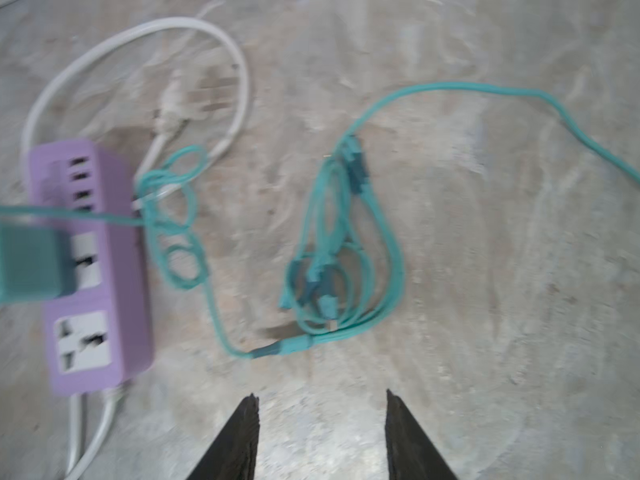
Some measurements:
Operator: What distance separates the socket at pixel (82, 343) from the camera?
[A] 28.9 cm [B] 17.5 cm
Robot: B
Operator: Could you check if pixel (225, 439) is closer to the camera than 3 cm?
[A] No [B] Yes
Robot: A
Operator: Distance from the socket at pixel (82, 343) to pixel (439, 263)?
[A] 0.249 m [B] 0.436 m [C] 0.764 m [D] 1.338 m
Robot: A
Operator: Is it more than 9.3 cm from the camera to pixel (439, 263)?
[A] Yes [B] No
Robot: A
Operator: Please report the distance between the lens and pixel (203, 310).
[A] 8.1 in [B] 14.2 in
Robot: A
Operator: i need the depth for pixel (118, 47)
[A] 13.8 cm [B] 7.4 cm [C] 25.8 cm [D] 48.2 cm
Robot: C
